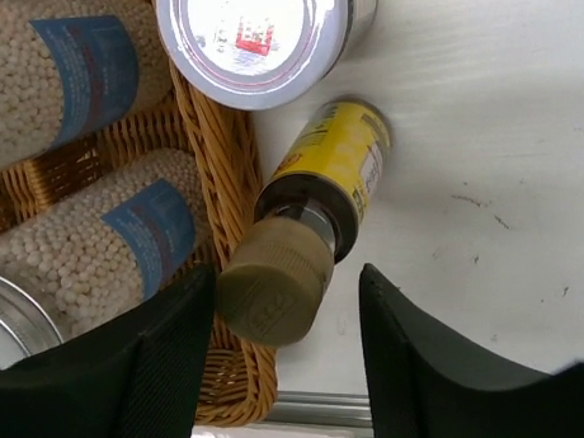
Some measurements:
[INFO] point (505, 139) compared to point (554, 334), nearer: point (505, 139)
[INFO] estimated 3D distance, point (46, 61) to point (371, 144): 129 mm
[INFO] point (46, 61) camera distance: 174 mm
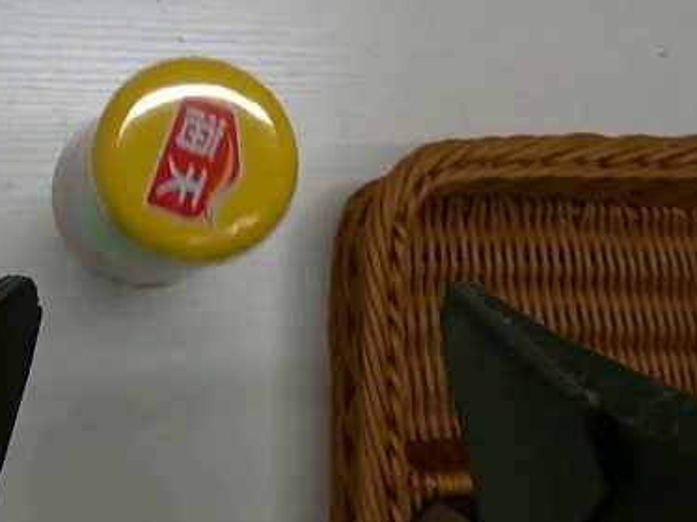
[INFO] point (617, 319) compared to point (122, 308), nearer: point (122, 308)
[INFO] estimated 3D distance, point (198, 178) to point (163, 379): 201 mm
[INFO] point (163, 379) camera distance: 295 mm
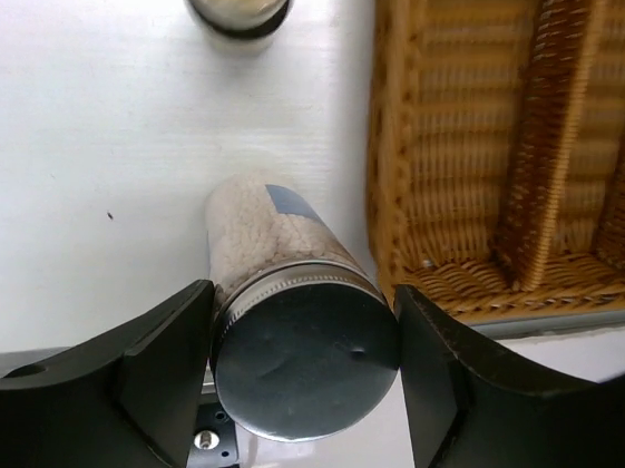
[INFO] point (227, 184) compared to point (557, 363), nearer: point (227, 184)
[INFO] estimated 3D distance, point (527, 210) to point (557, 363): 184 mm
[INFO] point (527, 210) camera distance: 272 mm
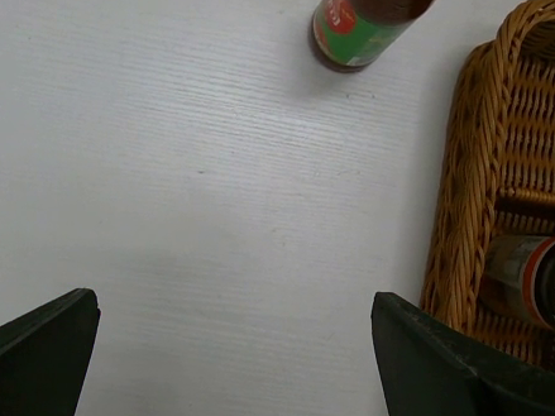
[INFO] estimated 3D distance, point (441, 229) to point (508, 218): 58 mm
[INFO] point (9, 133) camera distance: 323 mm
